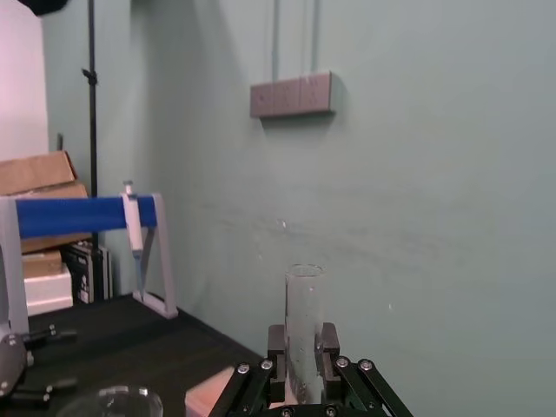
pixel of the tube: (305,318)
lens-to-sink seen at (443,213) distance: no sink visible
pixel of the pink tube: not in frame
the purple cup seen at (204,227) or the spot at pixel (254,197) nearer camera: purple cup not visible
